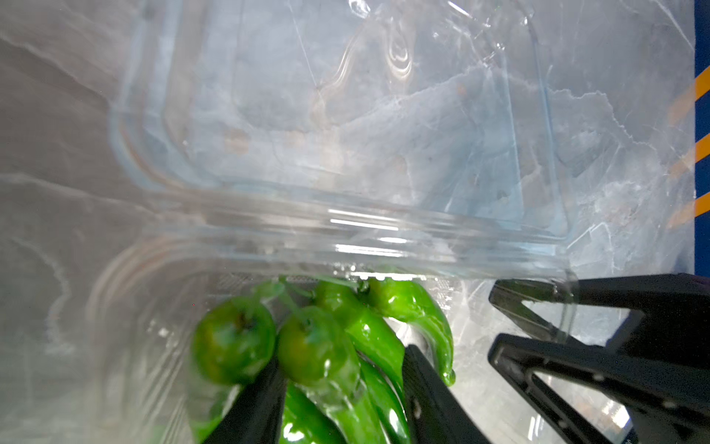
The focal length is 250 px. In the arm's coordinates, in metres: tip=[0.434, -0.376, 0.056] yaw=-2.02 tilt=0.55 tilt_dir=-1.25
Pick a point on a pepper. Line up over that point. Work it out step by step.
Pepper: pixel (316, 353)
Where the gripper would land: (348, 359)
Gap right in the picture ≈ -0.013 m
Gap up in the picture ≈ 0.009 m
Picture right, in the arm's axes = (cos(yaw), sin(yaw)) = (cos(-2.02), sin(-2.02)) = (-0.434, -0.901)
Picture up, in the arm's axes = (-sin(yaw), cos(yaw)) = (0.901, -0.434)
Move = gap right * picture right + gap up * picture up = -0.013 * (-0.434, -0.901) + 0.009 * (0.901, -0.434) = (0.014, 0.008) m
New position = tip + move = (0.434, -0.376) + (0.014, 0.008) = (0.448, -0.368) m
Length of the move = sqrt(0.014^2 + 0.008^2) = 0.016 m
Lined up before moving (within 0.02 m)? 0.016 < 0.02, so yes
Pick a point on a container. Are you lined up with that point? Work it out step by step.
Container: pixel (331, 137)
Where the gripper would land: (348, 359)
Gap right in the picture ≈ 0.006 m (measured in the arm's xy plane; from this camera angle, the point appears left of the landing spot)
Gap up in the picture ≈ 0.084 m
Picture right, in the arm's axes = (cos(yaw), sin(yaw)) = (cos(-2.02), sin(-2.02)) = (-0.434, -0.901)
Picture up, in the arm's axes = (-sin(yaw), cos(yaw)) = (0.901, -0.434)
Move = gap right * picture right + gap up * picture up = 0.006 * (-0.434, -0.901) + 0.084 * (0.901, -0.434) = (0.073, -0.042) m
New position = tip + move = (0.434, -0.376) + (0.073, -0.042) = (0.507, -0.418) m
Length of the move = sqrt(0.073^2 + (-0.042)^2) = 0.084 m
Lined up (within 0.02 m)? 0.084 >= 0.02, so no
